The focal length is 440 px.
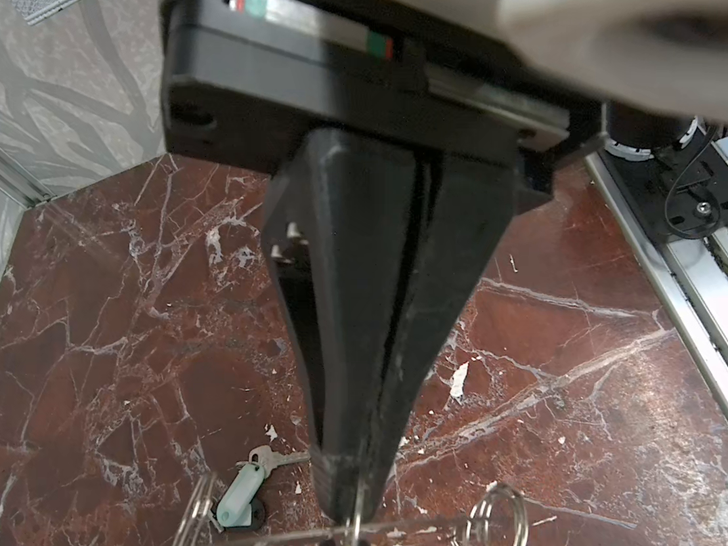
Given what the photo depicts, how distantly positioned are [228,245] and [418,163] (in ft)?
1.40

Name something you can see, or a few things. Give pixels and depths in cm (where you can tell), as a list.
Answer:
- keyring (408, 524)
- keys (243, 491): 33.0 cm

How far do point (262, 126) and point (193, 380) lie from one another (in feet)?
1.22

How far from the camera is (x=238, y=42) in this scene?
7.8cm

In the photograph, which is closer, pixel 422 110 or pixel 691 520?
pixel 422 110

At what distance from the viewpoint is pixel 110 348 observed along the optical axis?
45.8 centimetres

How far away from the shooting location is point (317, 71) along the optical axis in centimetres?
8.3

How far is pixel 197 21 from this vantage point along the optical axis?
0.08 m

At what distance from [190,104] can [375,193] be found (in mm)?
36

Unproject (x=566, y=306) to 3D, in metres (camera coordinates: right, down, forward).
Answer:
(0.154, 0.025, 0.342)

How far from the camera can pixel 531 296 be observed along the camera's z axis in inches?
13.96

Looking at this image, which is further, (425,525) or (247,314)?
(247,314)

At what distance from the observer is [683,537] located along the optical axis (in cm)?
25.0

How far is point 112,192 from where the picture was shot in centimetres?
60.8

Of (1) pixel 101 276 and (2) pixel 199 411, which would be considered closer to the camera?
(2) pixel 199 411

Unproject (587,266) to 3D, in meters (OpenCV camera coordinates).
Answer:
(0.174, -0.003, 0.355)

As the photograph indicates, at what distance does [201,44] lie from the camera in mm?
76

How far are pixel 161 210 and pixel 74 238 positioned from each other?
0.451 feet
